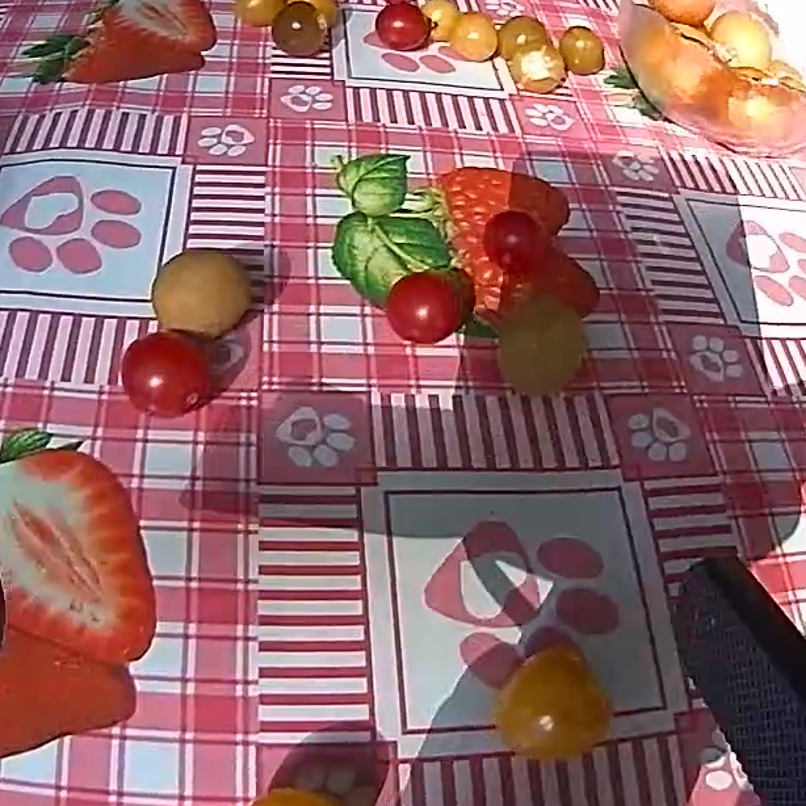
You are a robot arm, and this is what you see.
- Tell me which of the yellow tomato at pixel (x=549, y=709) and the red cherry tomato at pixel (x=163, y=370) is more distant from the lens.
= red cherry tomato
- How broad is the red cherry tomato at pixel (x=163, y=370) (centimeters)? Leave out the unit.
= 2
